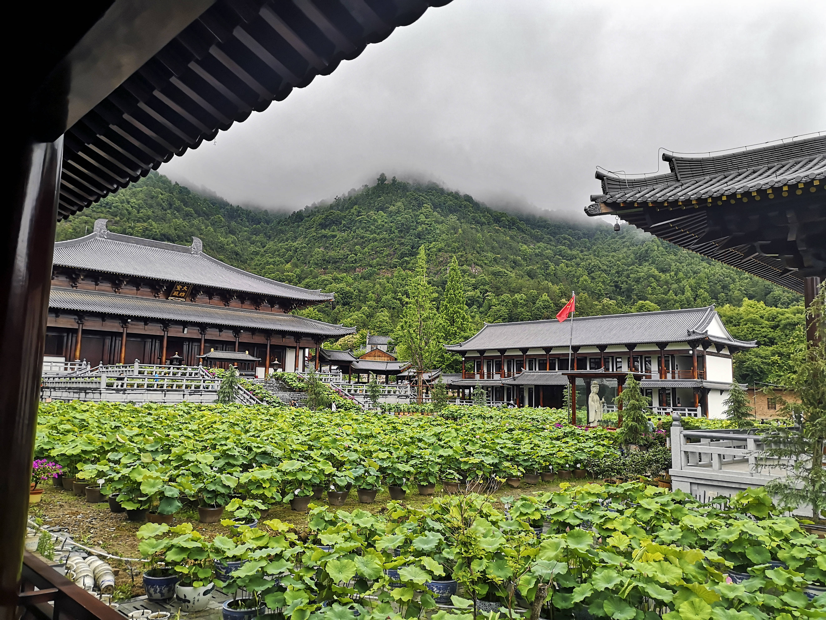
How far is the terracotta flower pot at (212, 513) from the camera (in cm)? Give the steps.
Opposite edges: (197, 509), (224, 508)
True span ≈ 31.5 cm
Span in pixels = √((224 - 197)² + (509 - 508)²) = 27 px
Focal length ≈ 540 px
Distance = focal length · true span / span in pixels = 540 · 31.5 / 27 = 630.0 cm
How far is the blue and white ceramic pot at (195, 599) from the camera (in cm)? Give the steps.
Opposite edges: (175, 585), (214, 585)
True span ≈ 27.2 cm
Span in pixels = 214 - 175 = 39 px
Distance = focal length · true span / span in pixels = 540 · 27.2 / 39 = 376.6 cm
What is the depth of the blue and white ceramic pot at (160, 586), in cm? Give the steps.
Opposite edges: (142, 580), (178, 580)
True span ≈ 25.7 cm
Span in pixels = 178 - 142 = 36 px
Distance = focal length · true span / span in pixels = 540 · 25.7 / 36 = 385.5 cm
